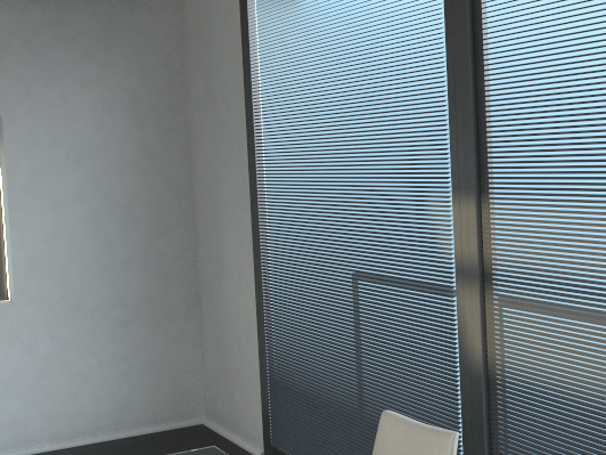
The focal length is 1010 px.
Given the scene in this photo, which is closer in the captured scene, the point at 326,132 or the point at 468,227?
the point at 468,227

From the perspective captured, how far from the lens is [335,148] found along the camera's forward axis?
15.4 feet

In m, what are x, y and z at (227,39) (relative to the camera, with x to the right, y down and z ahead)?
(-0.43, -1.06, 5.69)

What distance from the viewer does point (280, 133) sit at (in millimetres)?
5180

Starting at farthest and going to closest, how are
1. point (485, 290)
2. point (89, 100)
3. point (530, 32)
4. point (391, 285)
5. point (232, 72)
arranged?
point (89, 100) → point (232, 72) → point (391, 285) → point (485, 290) → point (530, 32)

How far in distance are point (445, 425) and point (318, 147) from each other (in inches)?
59.0

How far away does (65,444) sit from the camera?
606cm

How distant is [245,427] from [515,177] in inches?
115

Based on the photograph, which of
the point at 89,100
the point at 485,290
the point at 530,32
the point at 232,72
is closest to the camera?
the point at 530,32

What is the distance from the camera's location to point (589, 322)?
3.27m

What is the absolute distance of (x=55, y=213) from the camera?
5.99 meters

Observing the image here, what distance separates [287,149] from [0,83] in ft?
6.08

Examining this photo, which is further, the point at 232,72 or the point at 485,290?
the point at 232,72

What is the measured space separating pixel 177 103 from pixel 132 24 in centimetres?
55

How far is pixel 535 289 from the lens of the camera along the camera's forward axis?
3.51m

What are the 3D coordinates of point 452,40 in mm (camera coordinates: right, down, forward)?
(563, -703, 3801)

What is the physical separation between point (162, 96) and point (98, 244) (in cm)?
100

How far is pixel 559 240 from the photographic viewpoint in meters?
3.36

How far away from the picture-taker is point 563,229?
3.34m

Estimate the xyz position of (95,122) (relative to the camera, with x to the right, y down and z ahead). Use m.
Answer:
(-1.26, -0.63, 6.07)

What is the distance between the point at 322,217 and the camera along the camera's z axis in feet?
15.8

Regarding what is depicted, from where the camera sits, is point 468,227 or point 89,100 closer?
point 468,227

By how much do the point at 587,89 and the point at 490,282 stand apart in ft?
2.80
